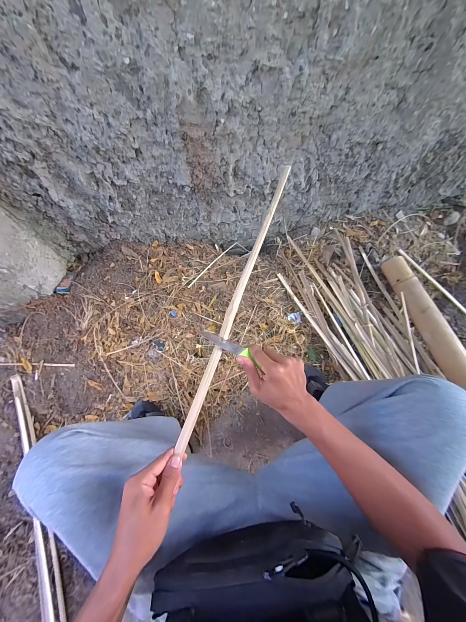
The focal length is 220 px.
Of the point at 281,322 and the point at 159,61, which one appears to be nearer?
the point at 159,61

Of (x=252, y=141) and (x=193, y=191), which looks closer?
(x=252, y=141)

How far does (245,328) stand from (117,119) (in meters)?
0.729

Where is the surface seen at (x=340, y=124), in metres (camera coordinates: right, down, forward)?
(0.321, -0.558, 0.655)

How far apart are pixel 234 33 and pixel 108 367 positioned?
99.3 cm

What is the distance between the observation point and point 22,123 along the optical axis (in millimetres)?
541

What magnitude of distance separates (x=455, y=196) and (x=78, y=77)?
1.434 meters

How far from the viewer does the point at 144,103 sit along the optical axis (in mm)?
550

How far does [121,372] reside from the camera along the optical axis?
0.815m

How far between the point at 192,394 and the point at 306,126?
936mm

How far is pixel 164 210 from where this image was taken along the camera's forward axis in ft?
2.739

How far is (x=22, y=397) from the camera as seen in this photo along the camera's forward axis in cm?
78.8

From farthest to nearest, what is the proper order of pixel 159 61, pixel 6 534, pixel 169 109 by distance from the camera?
1. pixel 6 534
2. pixel 169 109
3. pixel 159 61

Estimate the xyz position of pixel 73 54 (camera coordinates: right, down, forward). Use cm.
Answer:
(-34.1, -54.6, 46.5)

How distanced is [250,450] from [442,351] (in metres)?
0.712

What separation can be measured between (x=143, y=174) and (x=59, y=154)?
22.2 cm

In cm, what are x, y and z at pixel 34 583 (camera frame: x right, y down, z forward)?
(-55.4, 76.1, 61.1)

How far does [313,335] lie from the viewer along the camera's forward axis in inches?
33.55

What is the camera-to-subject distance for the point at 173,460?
0.320m

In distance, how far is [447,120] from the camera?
684mm

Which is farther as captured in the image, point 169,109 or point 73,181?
point 73,181

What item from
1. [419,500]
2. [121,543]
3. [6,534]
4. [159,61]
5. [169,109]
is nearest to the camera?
[121,543]

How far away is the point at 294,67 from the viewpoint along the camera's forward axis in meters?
0.523
